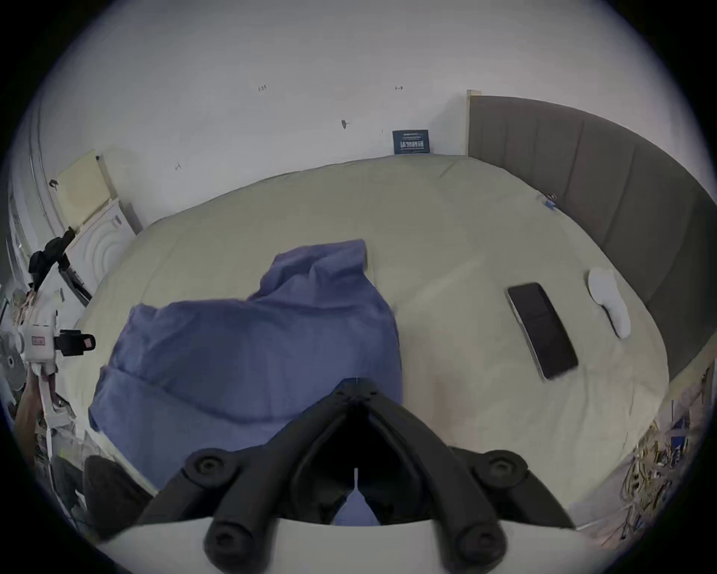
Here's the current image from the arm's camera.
Query: Find out if the surface at (205,230) is farther than 1000 millimeters from the camera
Reply YES or NO.
Result: NO
Query: Find out if the surface at (438,422) is farther than 100 millimeters from the camera
Reply YES or NO.
Result: YES
Query: Find out if the surface at (517,307) is farther than 100 millimeters from the camera
Reply YES or NO.
Result: YES
Query: Find out if the surface at (182,187) is farther than 1700 millimeters from the camera
Reply YES or NO.
Result: NO
Query: Find out if the surface at (526,187) is farther than 180 millimeters from the camera
Reply YES or NO.
Result: YES
Query: Find out if the surface at (416,360) is farther than 90 millimeters from the camera
Reply YES or NO.
Result: YES
Query: What is the depth value of the surface at (420,289) in mm?
Result: 288 millimeters
